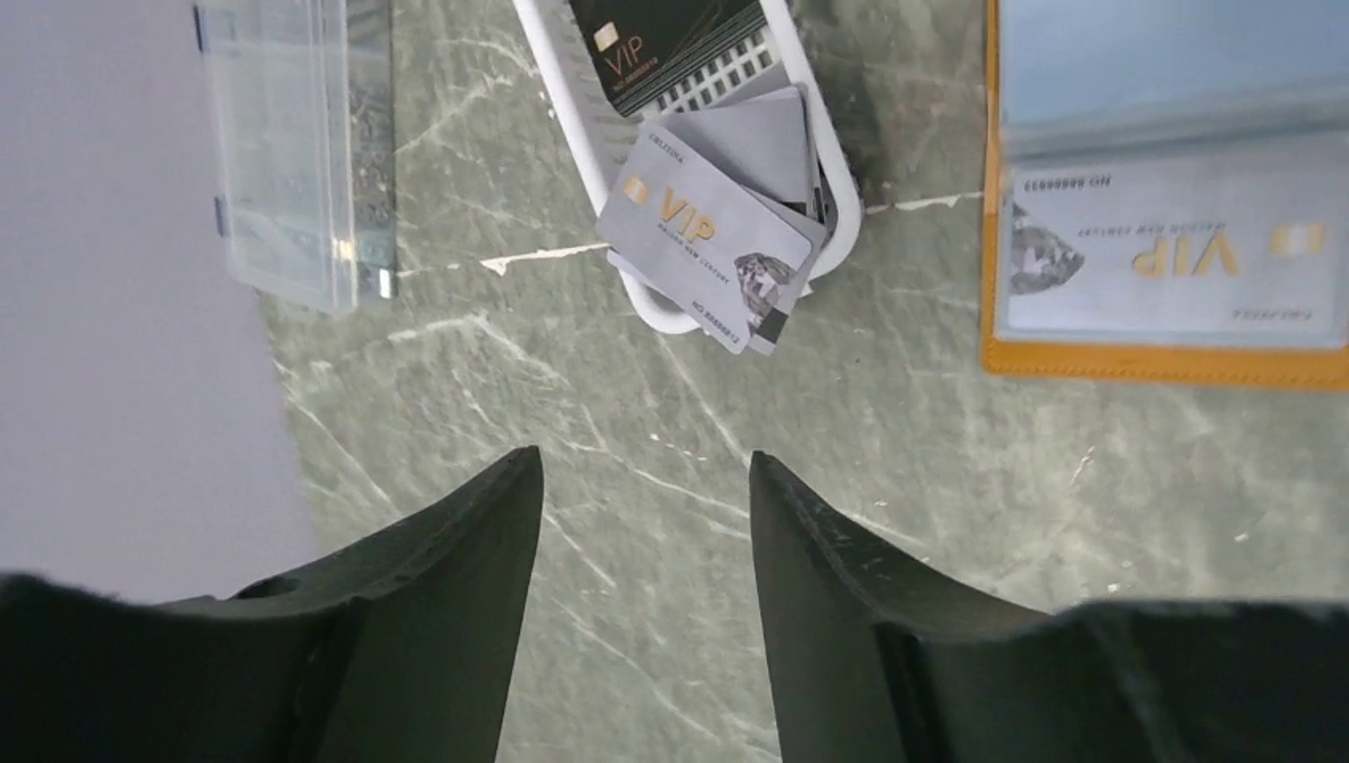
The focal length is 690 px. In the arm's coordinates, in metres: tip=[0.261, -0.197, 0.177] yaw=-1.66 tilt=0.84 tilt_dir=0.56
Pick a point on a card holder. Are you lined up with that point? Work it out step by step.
Card holder: pixel (1122, 345)
Going straight down, the gripper lands at: (885, 349)
Gap right in the picture ≈ 0.082 m
Gap up in the picture ≈ 0.013 m
Picture right, in the arm's axes = (cos(yaw), sin(yaw)) = (cos(-1.66), sin(-1.66)) = (-0.089, -0.996)
Picture up, in the arm's axes = (-sin(yaw), cos(yaw)) = (0.996, -0.089)
Move = gap right · picture right + gap up · picture up = 0.082 · (-0.089, -0.996) + 0.013 · (0.996, -0.089) = (0.006, -0.083) m
Goal = tip + move = (0.261, -0.197) + (0.006, -0.083) = (0.267, -0.280) m
Distance to move = √(0.006² + (-0.083)²) = 0.083 m
Lined up (within 0.02 m)? 0.083 ≥ 0.02, so no
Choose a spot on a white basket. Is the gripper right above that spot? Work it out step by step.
White basket: pixel (602, 134)
Going straight down, the gripper lands at: (885, 349)
Gap right in the picture ≈ -0.121 m
Gap up in the picture ≈ 0.087 m
Picture right, in the arm's axes = (cos(yaw), sin(yaw)) = (cos(-1.66), sin(-1.66)) = (-0.089, -0.996)
Picture up, in the arm's axes = (-sin(yaw), cos(yaw)) = (0.996, -0.089)
Move = gap right · picture right + gap up · picture up = -0.121 · (-0.089, -0.996) + 0.087 · (0.996, -0.089) = (0.097, 0.113) m
Goal = tip + move = (0.261, -0.197) + (0.097, 0.113) = (0.358, -0.084) m
Distance to move = √(0.097² + 0.113²) = 0.149 m
Lined up (within 0.02 m)? 0.149 ≥ 0.02, so no
